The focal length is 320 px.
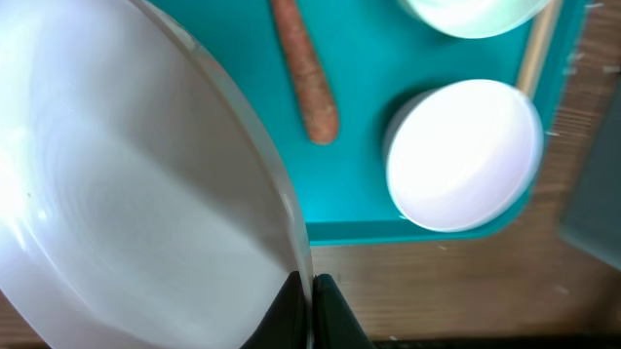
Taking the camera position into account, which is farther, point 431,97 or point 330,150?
point 330,150

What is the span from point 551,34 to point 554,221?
192 mm

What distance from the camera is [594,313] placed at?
394 mm

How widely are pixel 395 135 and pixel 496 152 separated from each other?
3.68 inches

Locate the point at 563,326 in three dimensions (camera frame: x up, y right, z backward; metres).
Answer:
(-0.192, 0.321, -0.395)

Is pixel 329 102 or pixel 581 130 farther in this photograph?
pixel 581 130

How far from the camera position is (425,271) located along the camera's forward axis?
0.34 metres

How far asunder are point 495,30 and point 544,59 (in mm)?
93

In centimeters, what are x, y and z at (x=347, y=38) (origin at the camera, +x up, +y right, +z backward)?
(10.3, 2.8, -23.9)

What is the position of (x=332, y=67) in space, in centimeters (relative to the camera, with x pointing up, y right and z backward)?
(8.3, 1.7, -24.5)

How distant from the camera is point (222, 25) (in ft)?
0.74

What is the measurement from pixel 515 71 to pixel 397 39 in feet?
0.36

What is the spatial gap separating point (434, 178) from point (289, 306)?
0.25m

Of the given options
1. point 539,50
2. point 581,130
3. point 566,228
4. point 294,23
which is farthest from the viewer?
point 566,228

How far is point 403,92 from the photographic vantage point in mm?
259

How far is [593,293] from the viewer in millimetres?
381

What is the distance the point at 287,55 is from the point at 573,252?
0.38m

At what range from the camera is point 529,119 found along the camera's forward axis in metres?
0.23

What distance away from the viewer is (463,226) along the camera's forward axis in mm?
254

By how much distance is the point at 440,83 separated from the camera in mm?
260

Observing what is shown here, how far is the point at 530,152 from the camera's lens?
24.2 cm

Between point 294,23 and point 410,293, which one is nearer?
point 294,23

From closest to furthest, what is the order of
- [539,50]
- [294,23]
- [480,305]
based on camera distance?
[294,23]
[539,50]
[480,305]
